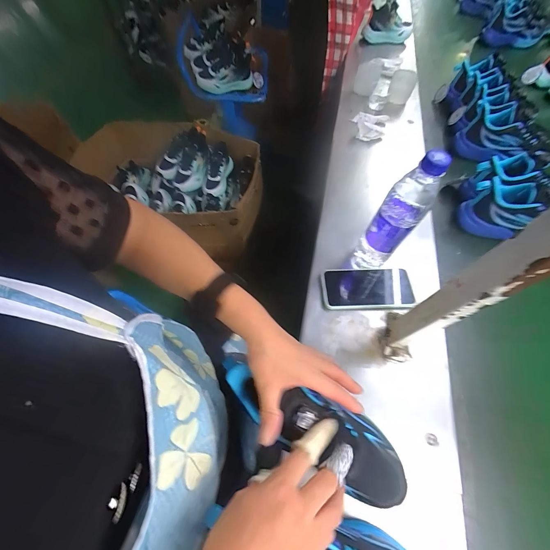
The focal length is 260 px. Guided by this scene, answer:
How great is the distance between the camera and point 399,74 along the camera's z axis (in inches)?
29.79

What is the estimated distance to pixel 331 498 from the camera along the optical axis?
0.763 ft

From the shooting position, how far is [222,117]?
3.723ft

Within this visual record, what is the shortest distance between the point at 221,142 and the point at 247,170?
139mm

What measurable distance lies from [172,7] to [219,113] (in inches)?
38.69

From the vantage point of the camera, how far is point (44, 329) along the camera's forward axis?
0.132m

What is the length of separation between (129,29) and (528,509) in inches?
102.81

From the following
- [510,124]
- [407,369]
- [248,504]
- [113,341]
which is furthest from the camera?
[510,124]

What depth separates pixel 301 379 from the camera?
0.938ft

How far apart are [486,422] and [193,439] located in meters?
0.765

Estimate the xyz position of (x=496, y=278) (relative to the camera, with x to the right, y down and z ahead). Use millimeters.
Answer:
(197, 3, 236)

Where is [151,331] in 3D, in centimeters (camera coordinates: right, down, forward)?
(-10.7, 4.9, 22.8)

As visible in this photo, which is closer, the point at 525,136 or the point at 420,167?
the point at 420,167

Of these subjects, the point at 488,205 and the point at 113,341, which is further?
the point at 488,205

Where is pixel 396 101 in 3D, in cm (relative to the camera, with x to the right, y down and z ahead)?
(34.5, -49.4, 75.4)

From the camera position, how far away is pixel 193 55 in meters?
1.026

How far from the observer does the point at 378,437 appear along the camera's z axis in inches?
12.88

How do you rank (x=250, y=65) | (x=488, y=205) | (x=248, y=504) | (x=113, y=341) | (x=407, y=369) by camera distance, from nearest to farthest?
(x=113, y=341) → (x=248, y=504) → (x=407, y=369) → (x=488, y=205) → (x=250, y=65)

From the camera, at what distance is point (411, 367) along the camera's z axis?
42.3 cm

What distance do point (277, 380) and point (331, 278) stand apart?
9.92 inches

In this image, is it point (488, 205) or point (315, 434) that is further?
point (488, 205)

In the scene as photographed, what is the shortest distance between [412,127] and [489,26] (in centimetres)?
80.7

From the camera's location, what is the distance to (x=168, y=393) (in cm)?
20.1
